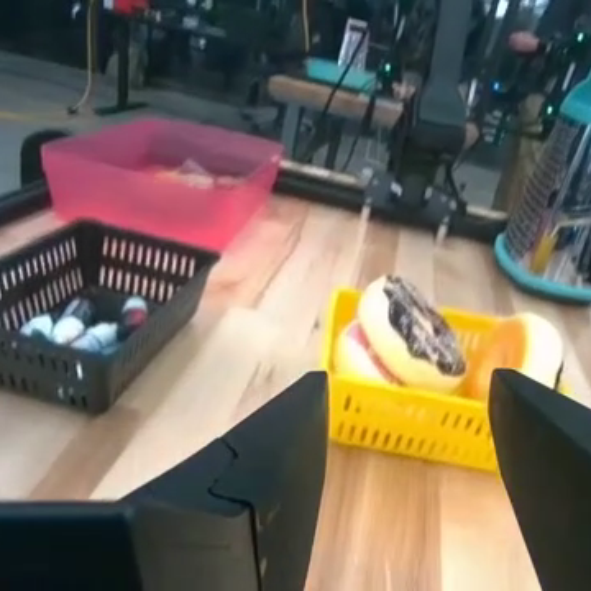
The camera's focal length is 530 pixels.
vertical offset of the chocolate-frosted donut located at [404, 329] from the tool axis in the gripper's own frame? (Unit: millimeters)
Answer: It's 64 millimeters down in the gripper's frame.
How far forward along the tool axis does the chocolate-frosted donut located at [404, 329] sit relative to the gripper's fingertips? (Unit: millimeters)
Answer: 184 millimeters ahead.
